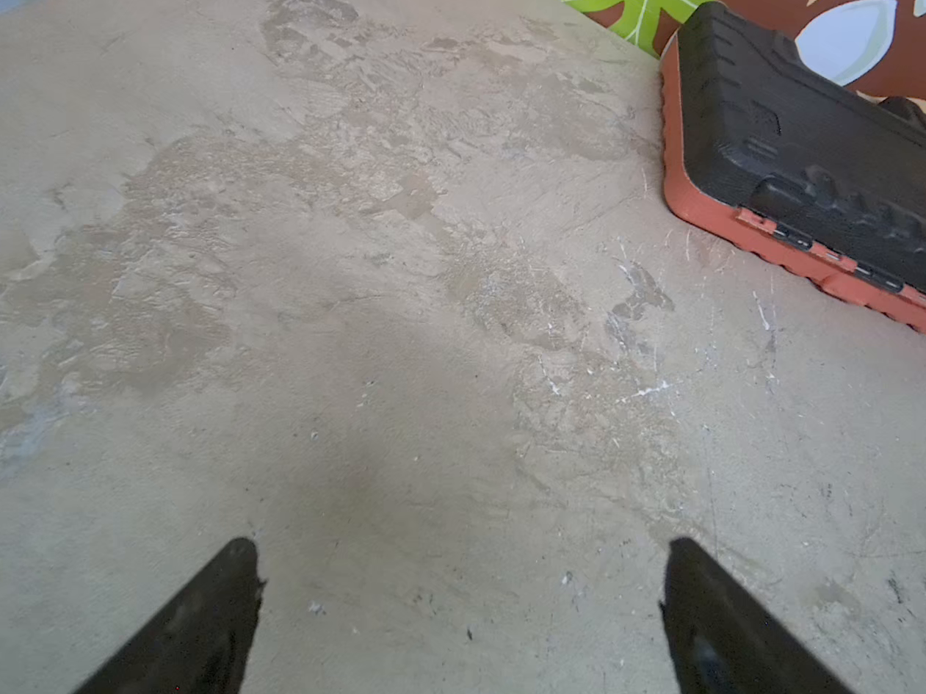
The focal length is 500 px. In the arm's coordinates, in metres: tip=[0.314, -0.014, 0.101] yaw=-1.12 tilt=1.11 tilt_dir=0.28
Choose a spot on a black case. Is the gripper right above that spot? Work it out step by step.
Black case: pixel (864, 176)
Where the gripper would land: (371, 615)
Error right in the image ≈ 0.277 m
Error up in the image ≈ 0.216 m
Image right, in the arm's axes = (cos(yaw), sin(yaw)) = (cos(-1.12), sin(-1.12)) = (0.436, -0.900)
Image up, in the arm's axes = (-sin(yaw), cos(yaw)) = (0.900, 0.436)
Move = error right × image right + error up × image up = 0.277 × (0.436, -0.900) + 0.216 × (0.900, 0.436) = (0.315, -0.155) m
New position = tip + move = (0.314, -0.014) + (0.315, -0.155) = (0.629, -0.169) m
Distance to move = √(0.315² + (-0.155)²) = 0.351 m
Lined up (within 0.02 m)? 0.351 ≥ 0.02, so no
